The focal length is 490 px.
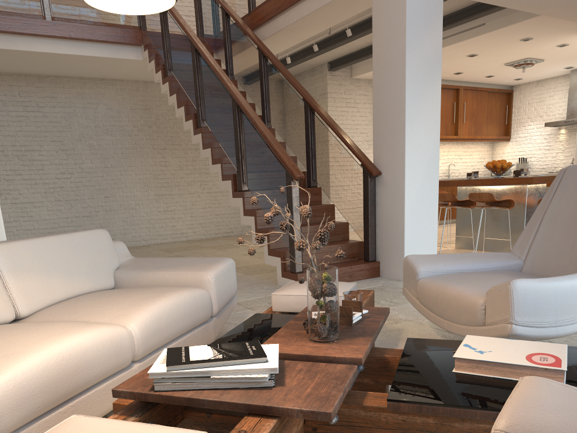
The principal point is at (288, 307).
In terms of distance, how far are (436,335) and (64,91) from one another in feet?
25.4

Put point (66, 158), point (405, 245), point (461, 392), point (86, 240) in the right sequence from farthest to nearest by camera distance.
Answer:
point (66, 158) > point (405, 245) > point (86, 240) > point (461, 392)

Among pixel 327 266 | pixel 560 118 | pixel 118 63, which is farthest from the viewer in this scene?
pixel 560 118

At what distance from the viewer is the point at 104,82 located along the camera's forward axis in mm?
8355

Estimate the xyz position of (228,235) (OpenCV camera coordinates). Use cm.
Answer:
(-123, -148, 1005)

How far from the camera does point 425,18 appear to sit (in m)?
4.32

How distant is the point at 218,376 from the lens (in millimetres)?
1469

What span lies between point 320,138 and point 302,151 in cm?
39

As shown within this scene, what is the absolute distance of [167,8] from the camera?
57.9 inches

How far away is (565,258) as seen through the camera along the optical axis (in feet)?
8.53

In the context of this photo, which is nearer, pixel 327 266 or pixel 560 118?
pixel 327 266

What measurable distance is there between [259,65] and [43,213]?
4506 mm

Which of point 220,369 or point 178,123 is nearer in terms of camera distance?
point 220,369

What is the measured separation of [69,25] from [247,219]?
408 cm

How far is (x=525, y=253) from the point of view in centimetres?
286

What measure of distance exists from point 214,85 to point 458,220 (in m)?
3.59

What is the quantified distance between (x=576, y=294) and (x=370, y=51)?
23.0ft

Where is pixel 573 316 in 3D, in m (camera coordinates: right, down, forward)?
(1.26, 0.04, 2.16)

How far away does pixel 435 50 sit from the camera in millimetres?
4450

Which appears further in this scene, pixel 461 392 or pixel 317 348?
pixel 317 348

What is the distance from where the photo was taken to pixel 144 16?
705 centimetres

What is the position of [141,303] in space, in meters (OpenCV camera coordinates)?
(-0.73, -0.02, 2.45)

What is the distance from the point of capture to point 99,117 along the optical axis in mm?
8413
